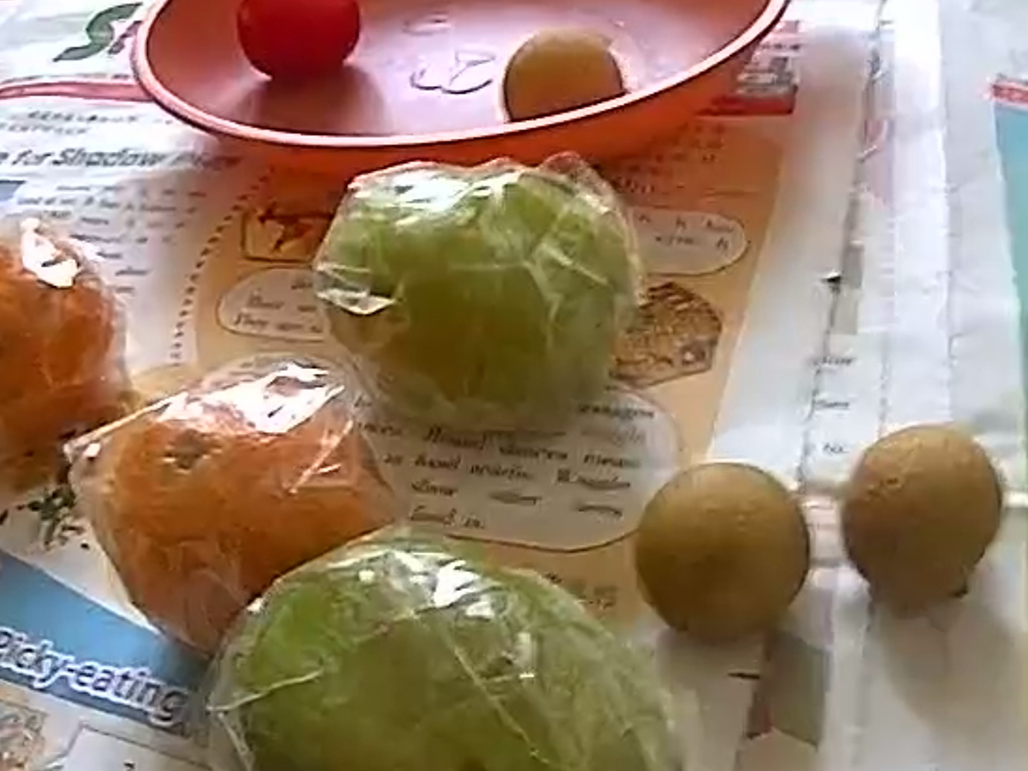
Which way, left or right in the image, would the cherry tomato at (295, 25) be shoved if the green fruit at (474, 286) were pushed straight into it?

Left

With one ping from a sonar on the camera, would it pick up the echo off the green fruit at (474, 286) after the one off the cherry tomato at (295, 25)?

No

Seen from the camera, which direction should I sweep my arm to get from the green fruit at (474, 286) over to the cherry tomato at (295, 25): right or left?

Left

